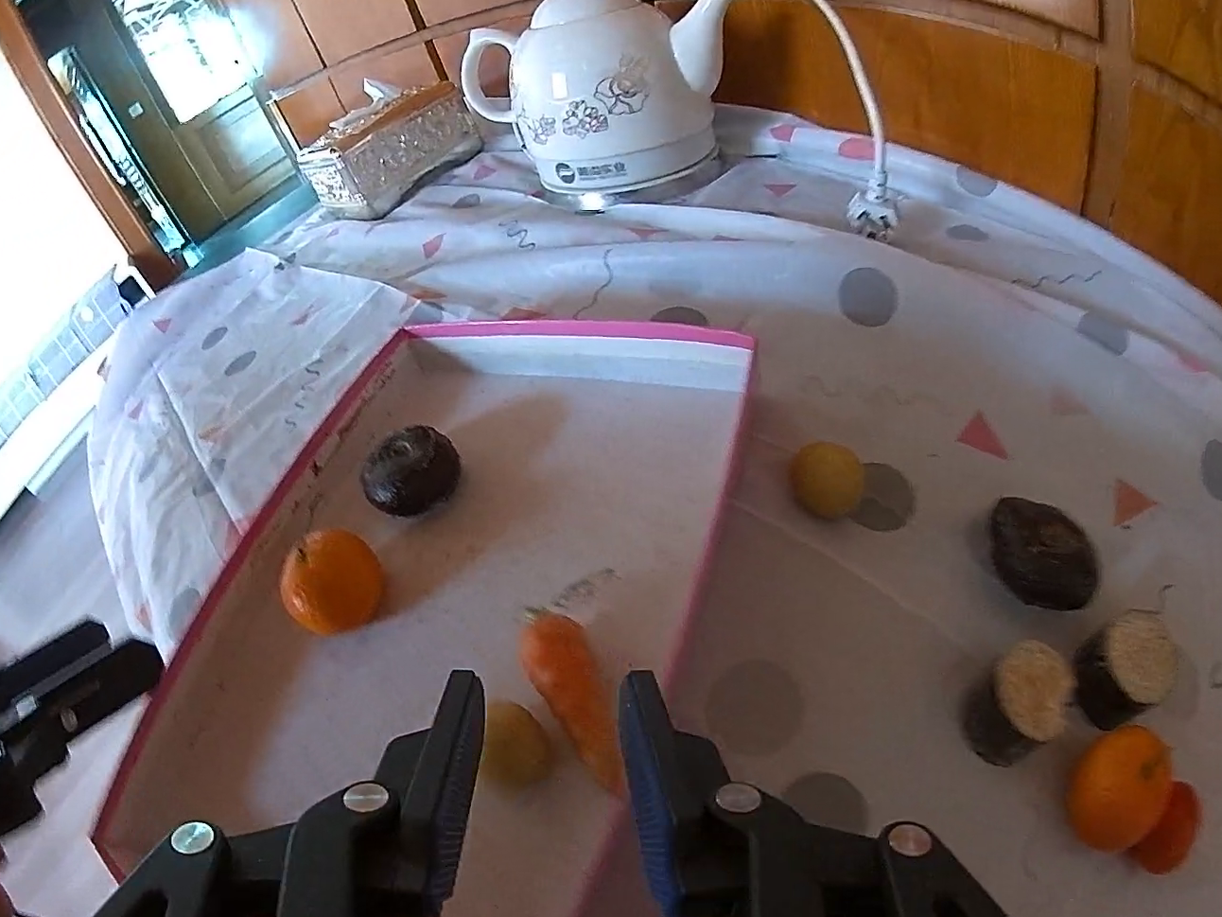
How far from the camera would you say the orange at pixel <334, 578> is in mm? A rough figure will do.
Roughly 201 millimeters from the viewpoint.
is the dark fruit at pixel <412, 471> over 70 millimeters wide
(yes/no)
No.
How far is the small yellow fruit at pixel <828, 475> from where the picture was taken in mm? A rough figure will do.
182 millimeters from the camera.
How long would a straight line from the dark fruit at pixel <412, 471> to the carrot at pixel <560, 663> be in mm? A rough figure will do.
Straight line: 105 millimeters.
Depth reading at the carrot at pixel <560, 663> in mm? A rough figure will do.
It's about 170 millimeters away.
